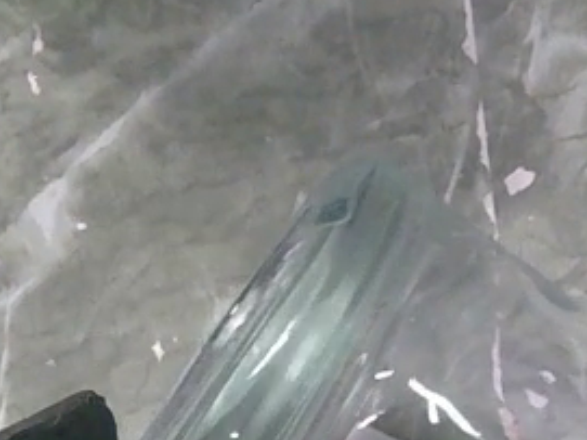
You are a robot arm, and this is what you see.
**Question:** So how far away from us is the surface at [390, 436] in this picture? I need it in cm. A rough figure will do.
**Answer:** 24

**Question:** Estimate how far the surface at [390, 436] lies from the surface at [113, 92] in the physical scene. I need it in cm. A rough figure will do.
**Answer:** 11

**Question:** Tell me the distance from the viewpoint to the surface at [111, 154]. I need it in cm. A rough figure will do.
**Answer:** 24

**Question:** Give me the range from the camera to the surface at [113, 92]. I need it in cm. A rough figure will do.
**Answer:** 24

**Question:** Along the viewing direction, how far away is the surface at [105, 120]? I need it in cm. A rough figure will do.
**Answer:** 24

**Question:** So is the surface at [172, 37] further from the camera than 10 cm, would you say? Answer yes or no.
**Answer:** Yes.

